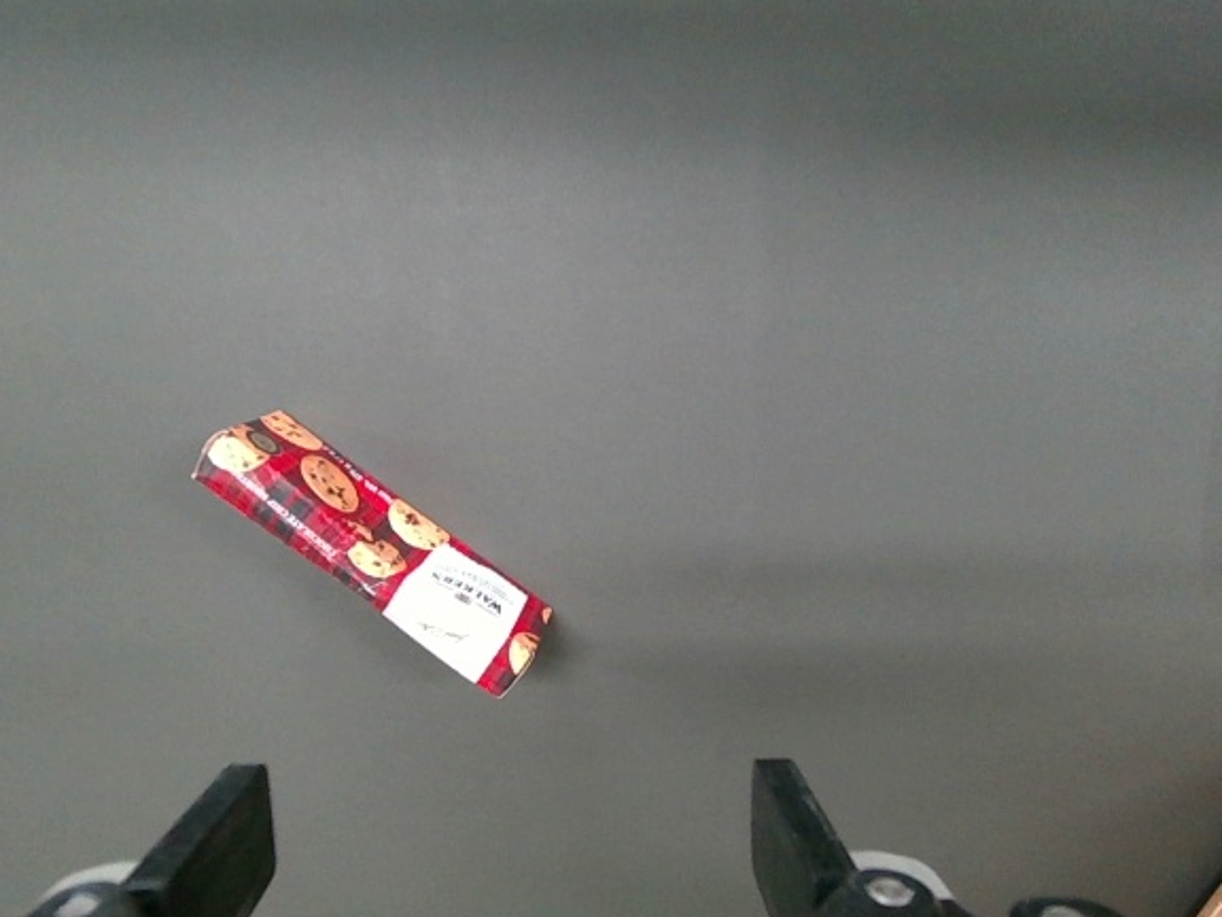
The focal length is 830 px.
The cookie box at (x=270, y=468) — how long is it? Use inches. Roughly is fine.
9 in
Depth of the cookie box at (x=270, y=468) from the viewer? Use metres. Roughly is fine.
0.49 m
